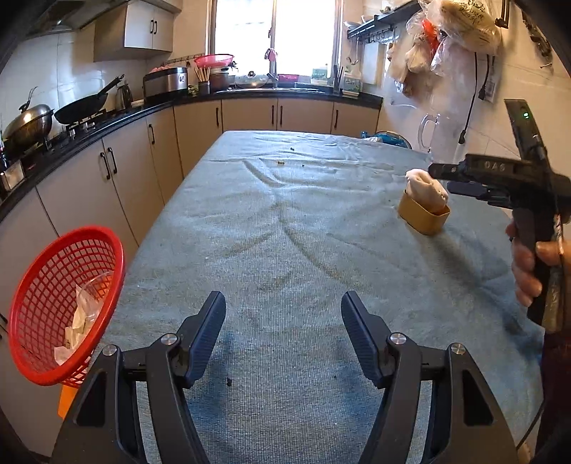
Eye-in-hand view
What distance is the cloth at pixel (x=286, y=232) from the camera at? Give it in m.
0.220 m
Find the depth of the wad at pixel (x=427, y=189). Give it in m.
0.220 m
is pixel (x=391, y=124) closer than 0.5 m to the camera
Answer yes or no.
no
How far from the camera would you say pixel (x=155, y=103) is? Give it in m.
1.120 m
